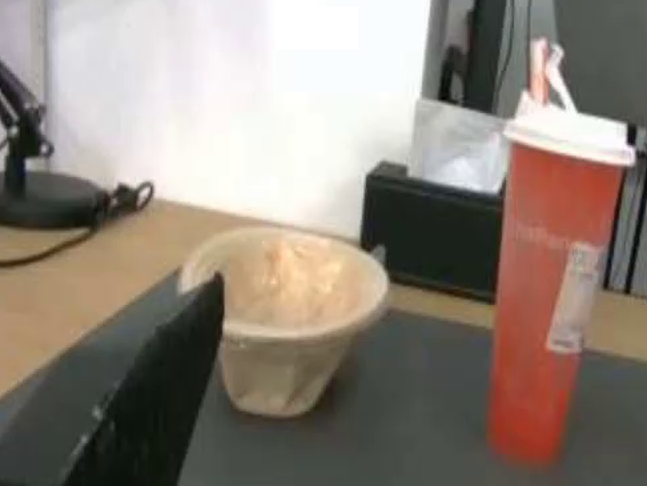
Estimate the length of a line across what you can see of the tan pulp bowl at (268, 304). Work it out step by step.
True size ≈ 13.4 cm
Endpoints: (196, 250), (341, 359)
Apparent size = √((341 − 196)² + (359 − 250)²) = 181 px
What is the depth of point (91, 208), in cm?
75.5
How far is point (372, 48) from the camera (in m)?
0.878
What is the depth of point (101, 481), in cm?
8.3
